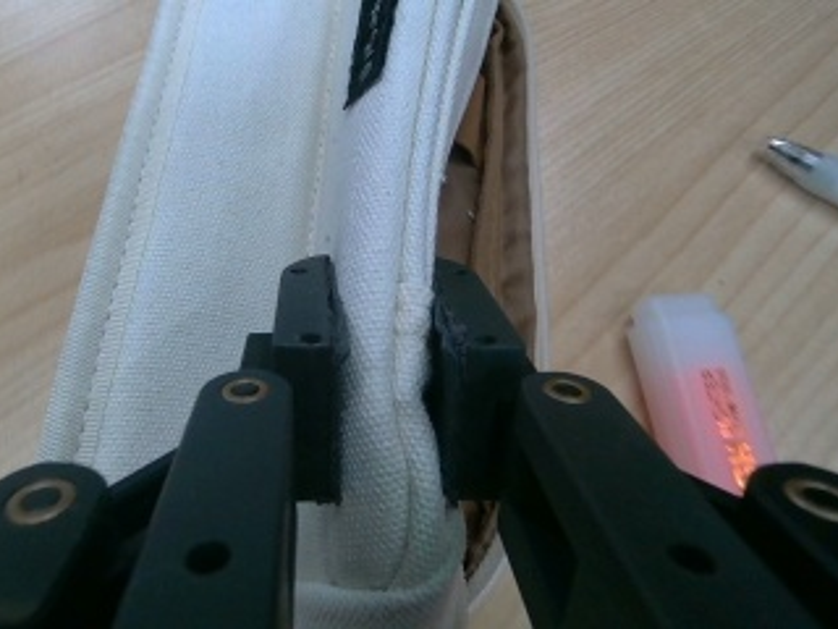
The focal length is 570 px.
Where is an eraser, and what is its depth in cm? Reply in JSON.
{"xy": [705, 420], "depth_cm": 13.6}
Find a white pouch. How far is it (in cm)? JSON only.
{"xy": [354, 142], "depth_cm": 11.6}
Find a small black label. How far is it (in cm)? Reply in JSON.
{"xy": [370, 45], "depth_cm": 12.7}
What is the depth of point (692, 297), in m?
0.15
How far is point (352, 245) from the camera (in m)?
0.10
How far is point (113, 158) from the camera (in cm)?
16.6
